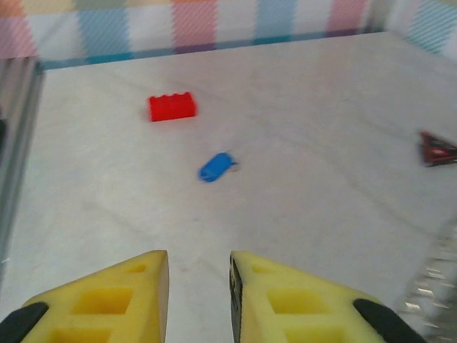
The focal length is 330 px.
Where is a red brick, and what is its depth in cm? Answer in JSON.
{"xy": [172, 106], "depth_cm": 44.2}
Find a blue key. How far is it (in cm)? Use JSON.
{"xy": [216, 165], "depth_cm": 36.6}
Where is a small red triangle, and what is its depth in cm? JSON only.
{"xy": [439, 148], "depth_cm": 38.6}
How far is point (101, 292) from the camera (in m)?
0.071
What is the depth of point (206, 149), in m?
0.400
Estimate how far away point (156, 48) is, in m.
0.657
